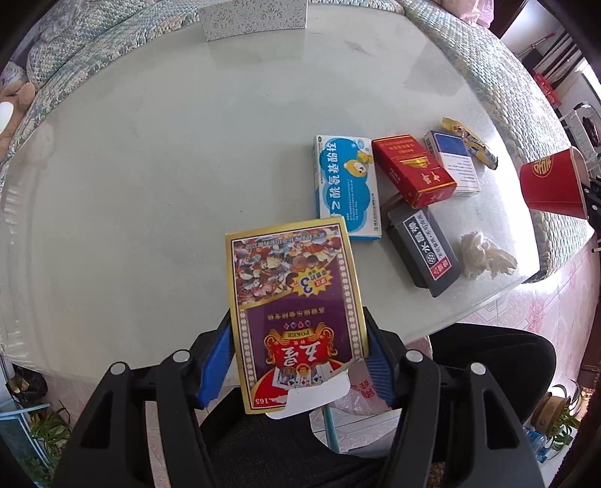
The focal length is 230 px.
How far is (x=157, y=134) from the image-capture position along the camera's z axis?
0.24 m

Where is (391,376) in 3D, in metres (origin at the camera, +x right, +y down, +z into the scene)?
(0.033, 0.043, 0.067)

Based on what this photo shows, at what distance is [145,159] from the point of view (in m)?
0.23

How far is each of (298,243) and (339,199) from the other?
120 millimetres

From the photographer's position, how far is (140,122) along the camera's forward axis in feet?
0.79

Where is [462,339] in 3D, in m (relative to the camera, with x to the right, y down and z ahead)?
(0.418, 0.220, 0.445)

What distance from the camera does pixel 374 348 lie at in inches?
3.36

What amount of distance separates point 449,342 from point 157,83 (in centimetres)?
84.3

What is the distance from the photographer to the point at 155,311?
21.3 cm

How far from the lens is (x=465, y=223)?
0.766 feet

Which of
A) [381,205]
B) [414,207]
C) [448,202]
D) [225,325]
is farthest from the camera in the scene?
[448,202]

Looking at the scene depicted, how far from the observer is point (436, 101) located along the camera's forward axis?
0.839ft

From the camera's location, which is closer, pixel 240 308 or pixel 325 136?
pixel 240 308

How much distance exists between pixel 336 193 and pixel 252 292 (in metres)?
0.14

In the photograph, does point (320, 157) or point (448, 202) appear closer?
point (320, 157)

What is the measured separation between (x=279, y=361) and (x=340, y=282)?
0.143ft

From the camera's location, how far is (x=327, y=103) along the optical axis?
0.25m

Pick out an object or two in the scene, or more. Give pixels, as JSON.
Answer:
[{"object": "pale glass-topped table", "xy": [157, 169]}]
